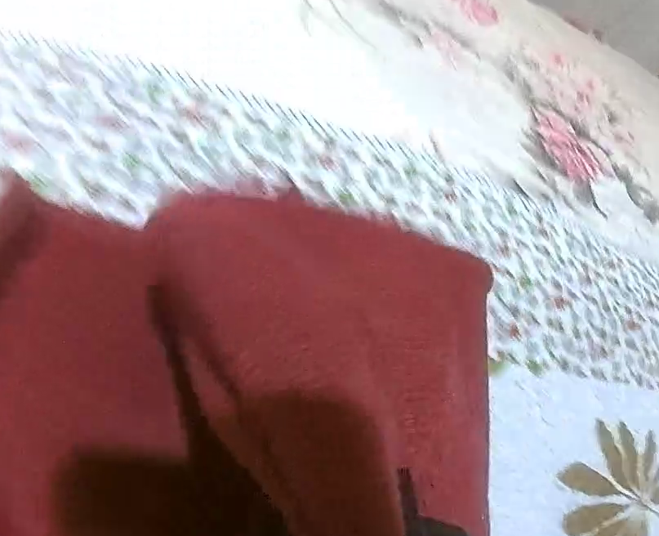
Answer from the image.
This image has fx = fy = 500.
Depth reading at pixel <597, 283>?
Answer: 408 mm
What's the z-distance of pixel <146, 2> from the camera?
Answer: 356 mm
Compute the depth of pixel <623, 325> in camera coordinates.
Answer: 395 mm
